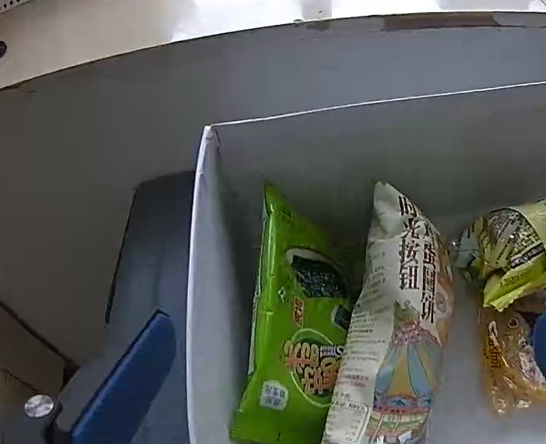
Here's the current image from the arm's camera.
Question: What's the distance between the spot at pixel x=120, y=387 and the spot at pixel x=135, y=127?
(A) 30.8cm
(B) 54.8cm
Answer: (A)

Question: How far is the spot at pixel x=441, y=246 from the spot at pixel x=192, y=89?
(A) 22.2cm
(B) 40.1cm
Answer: (A)

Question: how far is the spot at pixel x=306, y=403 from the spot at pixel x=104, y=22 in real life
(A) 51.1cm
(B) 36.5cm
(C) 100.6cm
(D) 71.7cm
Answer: (B)

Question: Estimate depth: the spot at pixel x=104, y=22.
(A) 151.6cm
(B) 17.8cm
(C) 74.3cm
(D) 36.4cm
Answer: (D)

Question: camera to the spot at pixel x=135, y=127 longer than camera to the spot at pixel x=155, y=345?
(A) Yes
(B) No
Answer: (A)

